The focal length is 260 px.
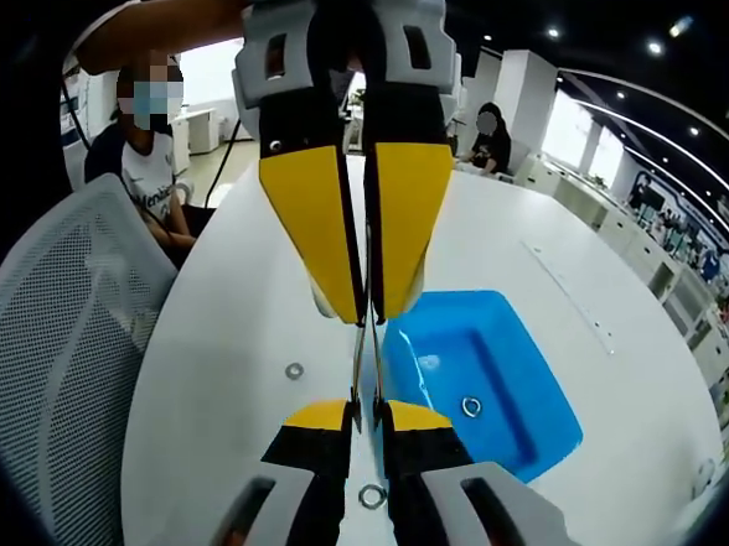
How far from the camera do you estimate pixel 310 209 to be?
0.204ft

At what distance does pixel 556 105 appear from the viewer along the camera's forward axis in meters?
2.95

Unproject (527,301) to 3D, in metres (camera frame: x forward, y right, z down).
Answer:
(0.314, 0.227, 0.038)

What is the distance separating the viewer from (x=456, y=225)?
18.02 inches

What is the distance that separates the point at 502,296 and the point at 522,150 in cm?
247.8

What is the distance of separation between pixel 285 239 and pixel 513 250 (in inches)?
15.21

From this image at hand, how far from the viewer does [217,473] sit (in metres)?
0.12

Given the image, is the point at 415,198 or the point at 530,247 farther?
the point at 530,247

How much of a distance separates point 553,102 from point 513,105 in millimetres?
904

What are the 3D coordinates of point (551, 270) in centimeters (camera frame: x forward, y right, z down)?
(39.3, 34.0, -0.8)

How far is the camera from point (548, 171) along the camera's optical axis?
7.782 ft

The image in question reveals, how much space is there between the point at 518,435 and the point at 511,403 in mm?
32

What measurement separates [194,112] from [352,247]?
15.892ft

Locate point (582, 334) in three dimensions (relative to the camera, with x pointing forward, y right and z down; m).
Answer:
(0.273, 0.312, 0.085)

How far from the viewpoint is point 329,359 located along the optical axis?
0.695ft

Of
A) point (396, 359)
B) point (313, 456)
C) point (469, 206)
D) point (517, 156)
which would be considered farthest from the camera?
point (517, 156)

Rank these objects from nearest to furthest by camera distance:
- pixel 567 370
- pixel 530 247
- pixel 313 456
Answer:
pixel 313 456 → pixel 567 370 → pixel 530 247

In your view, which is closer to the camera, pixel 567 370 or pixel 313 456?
pixel 313 456

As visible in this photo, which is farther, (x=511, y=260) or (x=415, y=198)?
(x=511, y=260)

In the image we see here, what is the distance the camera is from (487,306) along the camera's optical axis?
0.23 metres

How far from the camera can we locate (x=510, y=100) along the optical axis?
2.92 meters

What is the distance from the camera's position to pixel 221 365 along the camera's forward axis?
0.614 ft

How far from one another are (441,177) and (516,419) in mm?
219
